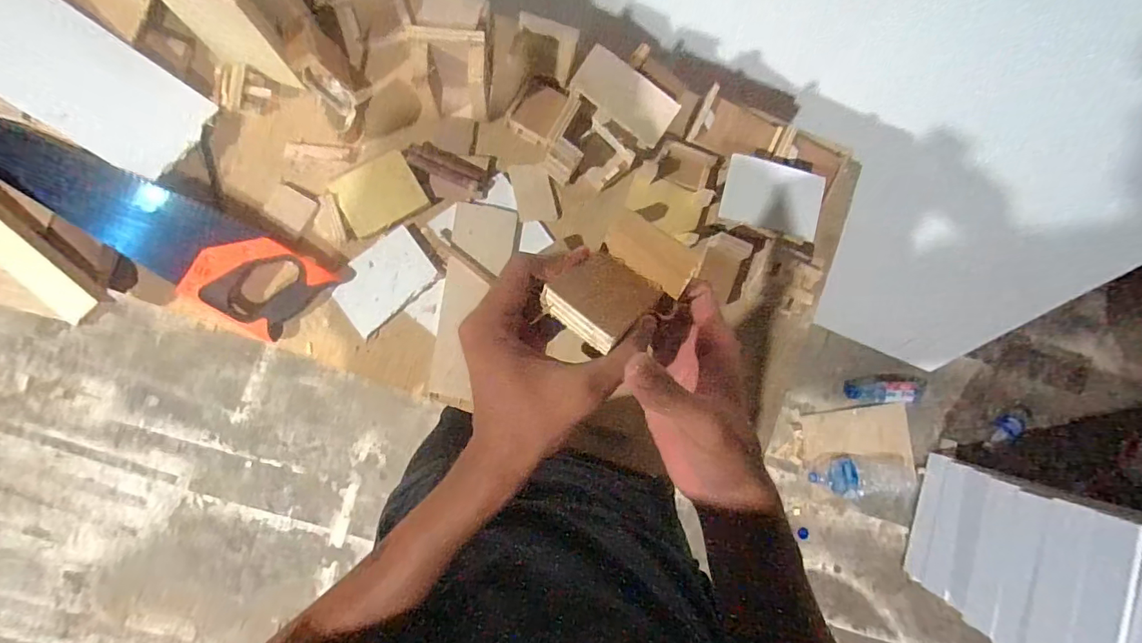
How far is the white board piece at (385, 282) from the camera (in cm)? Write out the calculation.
Opposite edges: (343, 312), (423, 248)
Actual span ≈ 13.5 cm
Span in pixels = √((423 − 343)² + (312 − 248)²) = 102 px
Focal length ≈ 490 px
Depth = focal length × actual span / span in pixels = 490 × 13.5 / 102 = 64.9 cm
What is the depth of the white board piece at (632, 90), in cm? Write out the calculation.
Opposite edges: (581, 63), (667, 130)
Actual span ≈ 13.9 cm
Span in pixels = √((667 − 581)² + (130 − 63)²) = 109 px
Depth = focal length × actual span / span in pixels = 490 × 13.9 / 109 = 62.5 cm
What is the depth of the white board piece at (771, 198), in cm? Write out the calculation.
Opposite edges: (724, 184), (820, 212)
Actual span ≈ 13.0 cm
Span in pixels = √((820 − 724)² + (212 − 184)²) = 100 px
Depth = focal length × actual span / span in pixels = 490 × 13.0 / 100 = 63.7 cm
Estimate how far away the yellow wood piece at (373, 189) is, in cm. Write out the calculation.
Opposite edges: (342, 216), (415, 176)
Actual span ≈ 10.9 cm
Span in pixels = √((415 − 342)² + (216 − 176)²) = 83 px
Depth = focal length × actual span / span in pixels = 490 × 10.9 / 83 = 64.3 cm
